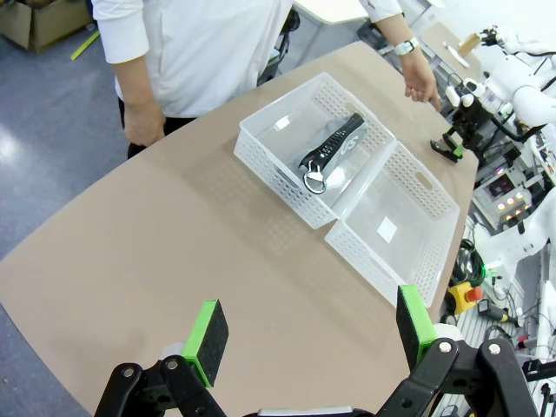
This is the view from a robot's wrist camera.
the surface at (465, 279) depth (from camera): 0.83 meters
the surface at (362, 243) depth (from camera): 0.46 meters
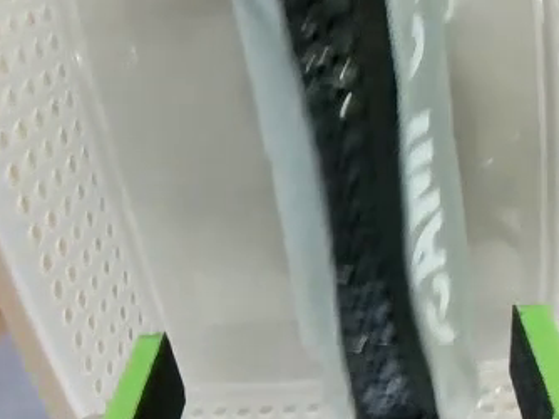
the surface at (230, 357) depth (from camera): 0.29 meters
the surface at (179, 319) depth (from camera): 0.29 meters
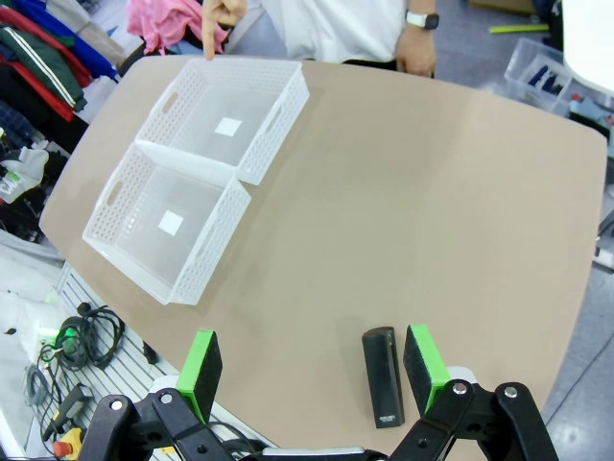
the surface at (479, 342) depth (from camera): 0.37 meters
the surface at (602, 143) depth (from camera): 0.38 meters
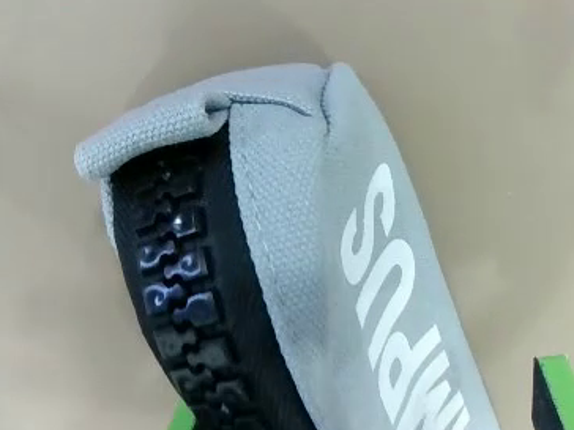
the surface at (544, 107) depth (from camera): 0.16 meters
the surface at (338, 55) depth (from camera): 0.16 meters
